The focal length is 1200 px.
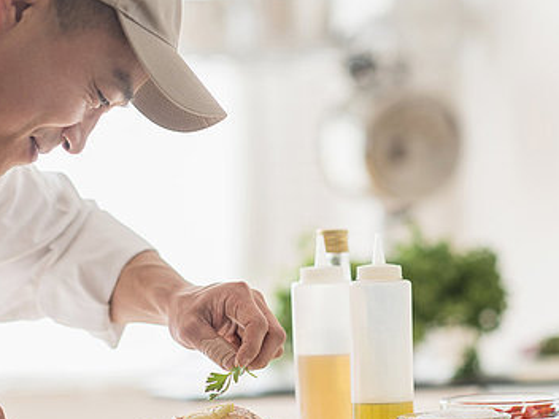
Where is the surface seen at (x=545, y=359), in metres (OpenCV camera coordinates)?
(0.69, 0.39, 3.13)

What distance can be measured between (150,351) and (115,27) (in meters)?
2.95

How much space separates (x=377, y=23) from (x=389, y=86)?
248 mm

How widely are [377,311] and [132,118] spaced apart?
2542 mm

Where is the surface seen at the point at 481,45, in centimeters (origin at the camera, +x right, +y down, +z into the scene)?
(78, -63, 459)

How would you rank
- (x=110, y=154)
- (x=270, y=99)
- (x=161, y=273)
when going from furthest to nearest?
(x=270, y=99) > (x=110, y=154) > (x=161, y=273)

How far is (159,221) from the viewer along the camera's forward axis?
414 cm

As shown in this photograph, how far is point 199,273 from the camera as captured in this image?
4.24m

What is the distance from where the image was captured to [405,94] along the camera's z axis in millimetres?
4284

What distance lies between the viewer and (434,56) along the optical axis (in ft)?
14.8

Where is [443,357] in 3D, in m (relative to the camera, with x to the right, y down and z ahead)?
(0.57, 0.51, 4.15)

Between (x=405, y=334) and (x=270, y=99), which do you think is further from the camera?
(x=270, y=99)

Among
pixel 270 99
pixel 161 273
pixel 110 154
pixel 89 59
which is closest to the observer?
pixel 89 59

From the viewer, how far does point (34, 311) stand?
1591 millimetres

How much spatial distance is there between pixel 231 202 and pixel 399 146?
0.65 meters

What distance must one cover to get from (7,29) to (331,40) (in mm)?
3424

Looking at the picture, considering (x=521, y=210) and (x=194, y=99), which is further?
(x=521, y=210)

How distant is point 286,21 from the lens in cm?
454

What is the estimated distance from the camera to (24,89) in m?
1.22

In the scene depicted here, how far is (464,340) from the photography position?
3.40m

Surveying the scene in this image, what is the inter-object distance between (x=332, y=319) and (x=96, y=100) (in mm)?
349

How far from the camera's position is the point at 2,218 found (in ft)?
4.98

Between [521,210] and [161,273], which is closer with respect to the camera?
[161,273]
